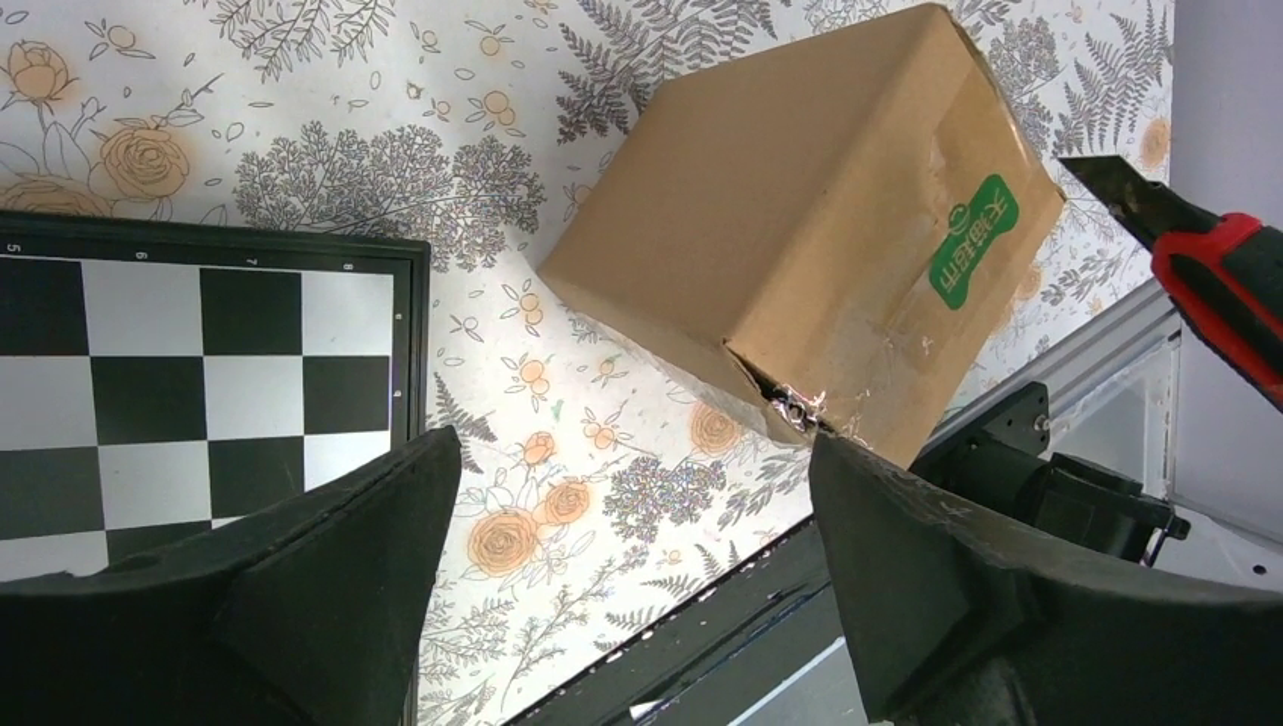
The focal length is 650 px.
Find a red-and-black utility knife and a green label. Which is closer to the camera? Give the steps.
Red-and-black utility knife: at (1218, 250), depth: about 14.4 cm
Green label: at (987, 218), depth: about 20.8 cm
Comparison: 14.4 < 20.8
Closer: red-and-black utility knife
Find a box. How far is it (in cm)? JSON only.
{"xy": [813, 223], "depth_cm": 17.8}
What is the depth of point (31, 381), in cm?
23.5
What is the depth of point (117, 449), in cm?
25.2
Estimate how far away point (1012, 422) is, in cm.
53.6
